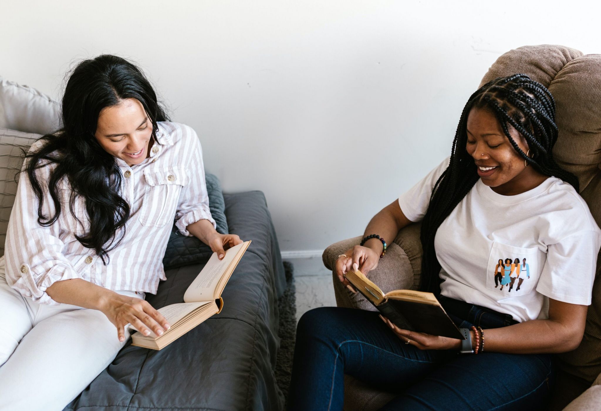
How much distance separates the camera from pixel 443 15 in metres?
1.52

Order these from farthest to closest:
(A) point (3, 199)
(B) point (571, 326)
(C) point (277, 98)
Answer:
(C) point (277, 98) → (A) point (3, 199) → (B) point (571, 326)

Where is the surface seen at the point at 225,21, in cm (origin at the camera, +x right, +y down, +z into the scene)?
(-27, -65, 151)

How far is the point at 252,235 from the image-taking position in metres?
1.56

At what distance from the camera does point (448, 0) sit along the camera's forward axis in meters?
1.49

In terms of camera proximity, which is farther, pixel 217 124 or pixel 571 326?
pixel 217 124

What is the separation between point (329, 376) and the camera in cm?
98

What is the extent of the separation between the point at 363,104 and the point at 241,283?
2.79 feet

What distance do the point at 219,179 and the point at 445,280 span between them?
1.05 metres

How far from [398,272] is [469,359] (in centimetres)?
31

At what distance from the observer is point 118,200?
1.21 metres

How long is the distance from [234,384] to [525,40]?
151cm

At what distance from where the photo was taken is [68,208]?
1.16 m

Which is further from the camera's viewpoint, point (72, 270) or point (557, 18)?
point (557, 18)

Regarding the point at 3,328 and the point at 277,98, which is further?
the point at 277,98

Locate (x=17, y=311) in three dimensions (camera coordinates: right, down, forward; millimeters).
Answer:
(-744, 277, 1118)

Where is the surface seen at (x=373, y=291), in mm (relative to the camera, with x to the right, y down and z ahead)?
(169, 198, 984)

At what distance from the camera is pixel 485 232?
112 centimetres

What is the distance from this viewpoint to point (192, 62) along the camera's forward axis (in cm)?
158

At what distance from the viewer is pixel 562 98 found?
1.11m

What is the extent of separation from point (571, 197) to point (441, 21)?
0.83 meters

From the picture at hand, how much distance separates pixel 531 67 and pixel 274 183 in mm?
1069

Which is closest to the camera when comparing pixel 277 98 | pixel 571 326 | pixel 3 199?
pixel 571 326
